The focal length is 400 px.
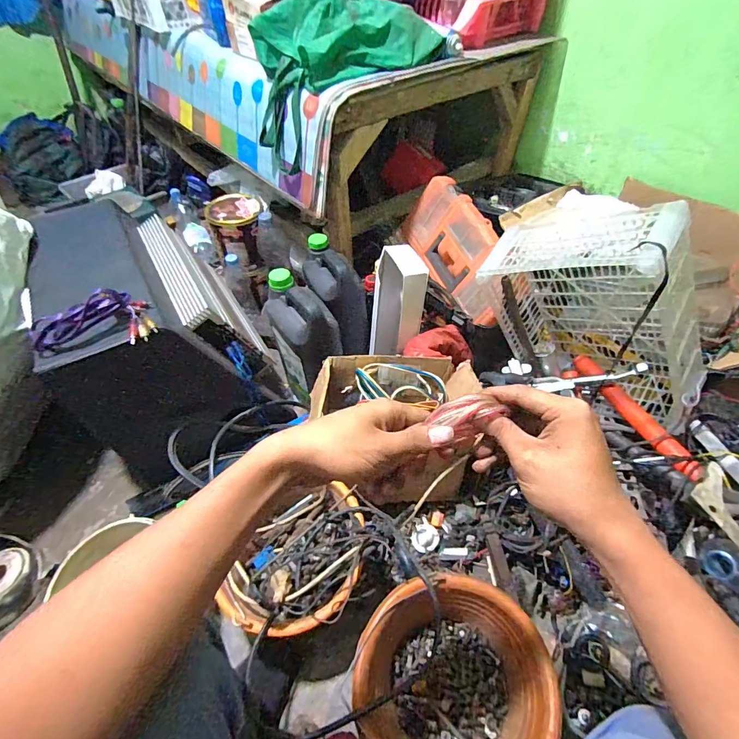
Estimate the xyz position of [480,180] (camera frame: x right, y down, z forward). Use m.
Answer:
(0.352, -0.600, 1.242)

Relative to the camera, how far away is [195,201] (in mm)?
1474

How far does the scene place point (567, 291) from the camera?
833 mm

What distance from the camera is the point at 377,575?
0.741 meters

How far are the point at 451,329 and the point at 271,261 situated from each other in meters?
0.547

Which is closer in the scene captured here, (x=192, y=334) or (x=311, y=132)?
(x=192, y=334)

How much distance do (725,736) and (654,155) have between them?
1.178m

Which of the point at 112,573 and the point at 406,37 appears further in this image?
the point at 406,37

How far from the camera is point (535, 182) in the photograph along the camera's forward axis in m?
1.228

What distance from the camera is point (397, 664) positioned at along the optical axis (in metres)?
0.624

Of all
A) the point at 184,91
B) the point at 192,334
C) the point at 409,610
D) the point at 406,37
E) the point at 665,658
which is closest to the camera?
the point at 665,658

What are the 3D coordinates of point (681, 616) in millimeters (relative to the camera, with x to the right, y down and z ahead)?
(189, 149, 236)

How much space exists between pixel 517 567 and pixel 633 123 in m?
1.073

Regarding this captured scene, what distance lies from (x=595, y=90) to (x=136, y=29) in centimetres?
139.3

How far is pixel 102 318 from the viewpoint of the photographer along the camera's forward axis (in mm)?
640

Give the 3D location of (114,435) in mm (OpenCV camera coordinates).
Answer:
(-603, 156, 970)

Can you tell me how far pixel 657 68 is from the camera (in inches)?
33.81

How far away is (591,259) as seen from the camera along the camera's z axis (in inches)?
24.08

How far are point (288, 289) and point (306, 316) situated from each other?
0.092 meters

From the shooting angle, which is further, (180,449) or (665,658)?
(180,449)

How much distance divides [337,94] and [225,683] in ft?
3.002

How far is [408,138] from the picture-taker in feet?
3.659

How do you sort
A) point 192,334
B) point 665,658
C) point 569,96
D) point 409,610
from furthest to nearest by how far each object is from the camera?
point 569,96 > point 192,334 > point 409,610 > point 665,658
